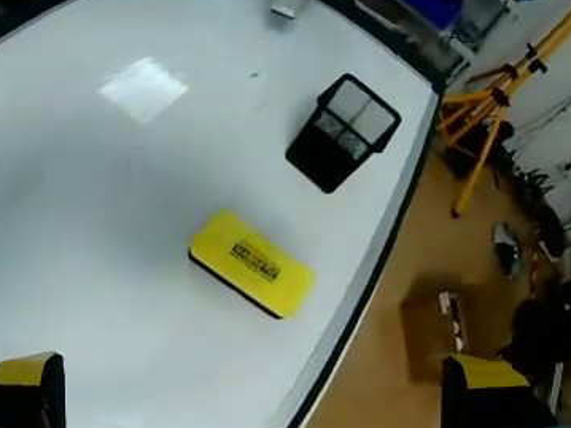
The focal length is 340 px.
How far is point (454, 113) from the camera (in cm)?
172.8
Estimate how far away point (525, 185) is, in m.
1.986
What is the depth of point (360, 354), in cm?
114.0
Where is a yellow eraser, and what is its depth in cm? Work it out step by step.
Pixel: (229, 249)
Opposite edges: (203, 229), (303, 300)
Apparent span = √((303 − 203)² + (300 − 229)²) = 123 px
Physical span ≈ 10.9 cm
Depth = focal length × physical span / apparent span = 340 × 10.9 / 123 = 30.1 cm
